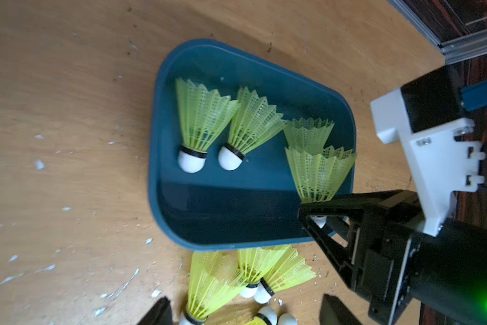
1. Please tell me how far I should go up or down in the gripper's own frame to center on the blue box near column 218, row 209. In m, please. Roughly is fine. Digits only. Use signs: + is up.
-0.06
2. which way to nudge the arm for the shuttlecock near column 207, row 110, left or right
left
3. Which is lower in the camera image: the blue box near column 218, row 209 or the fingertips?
the fingertips
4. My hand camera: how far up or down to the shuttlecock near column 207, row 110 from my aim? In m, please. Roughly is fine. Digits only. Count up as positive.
0.05
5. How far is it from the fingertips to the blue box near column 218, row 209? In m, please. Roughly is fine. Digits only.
0.17
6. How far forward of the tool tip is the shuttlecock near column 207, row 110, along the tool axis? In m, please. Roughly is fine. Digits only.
0.15
